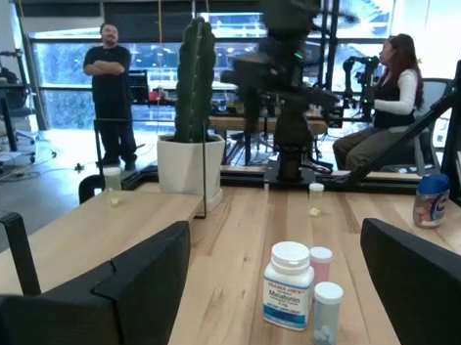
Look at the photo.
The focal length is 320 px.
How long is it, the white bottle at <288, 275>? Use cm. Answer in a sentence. From one end to the other, the white bottle at <288, 275> is roughly 9.0 centimeters.
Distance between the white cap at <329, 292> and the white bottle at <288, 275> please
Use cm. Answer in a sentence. In the real scene, the white cap at <329, 292> and the white bottle at <288, 275> are separated by 4.2 centimeters, point to point.
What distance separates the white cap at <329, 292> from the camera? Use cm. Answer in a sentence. The white cap at <329, 292> appears at a camera distance of 29.6 centimeters.
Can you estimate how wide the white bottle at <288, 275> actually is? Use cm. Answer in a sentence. The estimated width of the white bottle at <288, 275> is 5.0 centimeters.
